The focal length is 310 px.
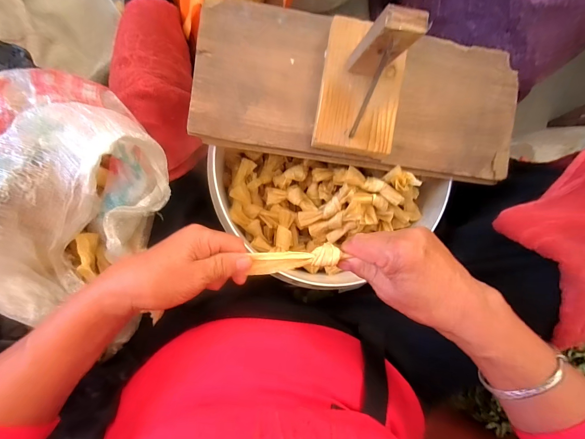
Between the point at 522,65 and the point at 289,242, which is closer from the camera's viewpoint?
the point at 289,242

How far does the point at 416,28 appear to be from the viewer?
0.255 m

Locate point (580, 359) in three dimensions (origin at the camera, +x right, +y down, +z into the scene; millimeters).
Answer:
(481, 236, 531)

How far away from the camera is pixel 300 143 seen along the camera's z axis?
36.4 centimetres

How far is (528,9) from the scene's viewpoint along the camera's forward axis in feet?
1.663

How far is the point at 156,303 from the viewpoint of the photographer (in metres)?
0.241

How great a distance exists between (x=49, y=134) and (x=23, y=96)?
0.196 feet

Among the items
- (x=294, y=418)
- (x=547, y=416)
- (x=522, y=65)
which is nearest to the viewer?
(x=294, y=418)

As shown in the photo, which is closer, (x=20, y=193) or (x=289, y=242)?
(x=20, y=193)

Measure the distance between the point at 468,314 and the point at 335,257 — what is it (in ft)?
0.372

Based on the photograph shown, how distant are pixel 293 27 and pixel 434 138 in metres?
0.211

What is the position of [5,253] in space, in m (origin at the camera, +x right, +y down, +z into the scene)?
(-0.252, 0.030, 0.258)

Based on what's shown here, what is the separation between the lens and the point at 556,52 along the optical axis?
0.558 metres

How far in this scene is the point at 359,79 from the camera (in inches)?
13.92

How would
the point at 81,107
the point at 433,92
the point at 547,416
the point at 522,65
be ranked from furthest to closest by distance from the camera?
the point at 522,65 > the point at 433,92 > the point at 81,107 > the point at 547,416

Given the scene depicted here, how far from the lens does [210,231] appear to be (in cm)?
27.8

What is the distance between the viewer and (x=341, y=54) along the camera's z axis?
1.162 feet

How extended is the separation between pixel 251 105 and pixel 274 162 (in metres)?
0.090

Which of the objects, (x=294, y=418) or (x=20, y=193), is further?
(x=20, y=193)

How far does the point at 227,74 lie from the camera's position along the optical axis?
0.357m

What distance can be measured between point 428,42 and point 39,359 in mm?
507

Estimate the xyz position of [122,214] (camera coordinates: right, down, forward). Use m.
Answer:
(-0.173, -0.004, 0.307)

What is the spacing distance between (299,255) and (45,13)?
2.452ft
